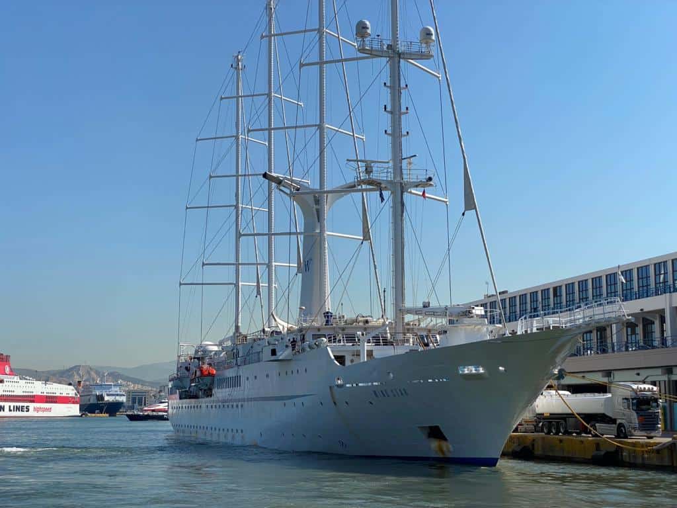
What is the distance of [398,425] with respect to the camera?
30672 millimetres

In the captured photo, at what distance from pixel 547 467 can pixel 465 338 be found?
6.39m

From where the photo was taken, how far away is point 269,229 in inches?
2249

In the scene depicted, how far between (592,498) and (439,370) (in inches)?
294

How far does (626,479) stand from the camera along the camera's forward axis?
26781 millimetres

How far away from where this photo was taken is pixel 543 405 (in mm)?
38906

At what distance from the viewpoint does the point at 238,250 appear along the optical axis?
63.6 meters

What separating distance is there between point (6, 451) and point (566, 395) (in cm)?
3164

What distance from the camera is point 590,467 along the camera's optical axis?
102 feet

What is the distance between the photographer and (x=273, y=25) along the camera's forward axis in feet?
194

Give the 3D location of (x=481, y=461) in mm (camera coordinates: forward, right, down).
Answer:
(29250, 5329, 7716)

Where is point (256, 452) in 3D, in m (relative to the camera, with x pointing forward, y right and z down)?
(38.78, -4.03, 9.81)

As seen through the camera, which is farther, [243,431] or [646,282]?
[646,282]

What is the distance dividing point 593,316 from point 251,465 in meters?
15.2

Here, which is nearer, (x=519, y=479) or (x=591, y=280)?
(x=519, y=479)

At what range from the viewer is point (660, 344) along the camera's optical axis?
52906mm

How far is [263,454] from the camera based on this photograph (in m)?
37.3

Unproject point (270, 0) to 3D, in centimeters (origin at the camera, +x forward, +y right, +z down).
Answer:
(5834, -503, -1878)

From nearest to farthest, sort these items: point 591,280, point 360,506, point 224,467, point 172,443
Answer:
point 360,506, point 224,467, point 172,443, point 591,280

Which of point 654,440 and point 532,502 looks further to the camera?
point 654,440

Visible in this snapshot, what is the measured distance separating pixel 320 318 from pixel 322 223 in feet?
19.3

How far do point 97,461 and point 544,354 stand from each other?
73.2 feet

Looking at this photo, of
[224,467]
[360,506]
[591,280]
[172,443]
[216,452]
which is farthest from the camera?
[591,280]
